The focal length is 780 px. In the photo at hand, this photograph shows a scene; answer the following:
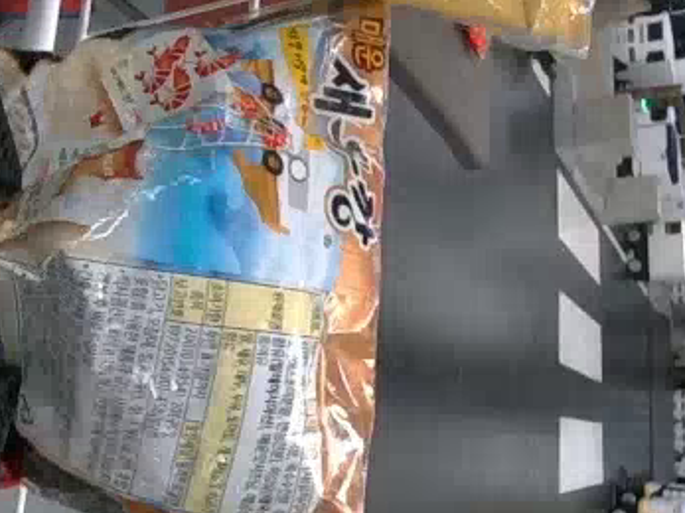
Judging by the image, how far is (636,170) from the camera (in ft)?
21.440

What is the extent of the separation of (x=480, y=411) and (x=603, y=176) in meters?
3.199

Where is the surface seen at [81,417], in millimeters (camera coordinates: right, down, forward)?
(-53, 33, 155)

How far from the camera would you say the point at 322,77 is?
0.179m

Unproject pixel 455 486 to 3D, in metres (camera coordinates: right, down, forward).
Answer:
(0.490, 1.017, 3.442)

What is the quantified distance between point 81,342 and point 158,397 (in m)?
0.019

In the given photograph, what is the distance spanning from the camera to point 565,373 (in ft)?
17.133

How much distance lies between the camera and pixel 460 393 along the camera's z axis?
11.722 ft

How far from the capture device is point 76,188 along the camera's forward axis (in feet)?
0.540

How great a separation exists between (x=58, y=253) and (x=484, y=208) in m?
3.940

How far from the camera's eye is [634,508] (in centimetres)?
646.7

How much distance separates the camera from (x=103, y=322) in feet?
0.499

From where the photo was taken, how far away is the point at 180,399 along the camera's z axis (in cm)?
15.8

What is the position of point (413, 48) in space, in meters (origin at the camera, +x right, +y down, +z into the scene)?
(0.105, -0.314, 1.189)

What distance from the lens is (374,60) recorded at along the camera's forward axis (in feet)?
0.621
